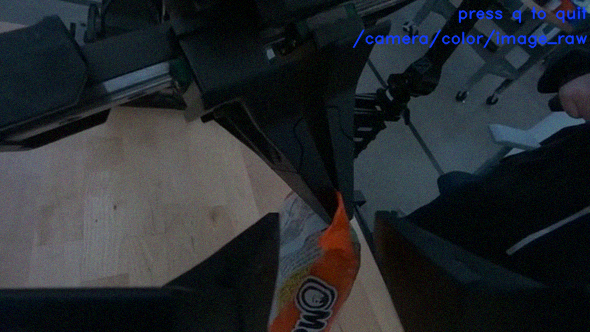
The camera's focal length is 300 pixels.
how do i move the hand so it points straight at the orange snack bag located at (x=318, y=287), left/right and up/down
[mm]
2mm left; 22mm down.
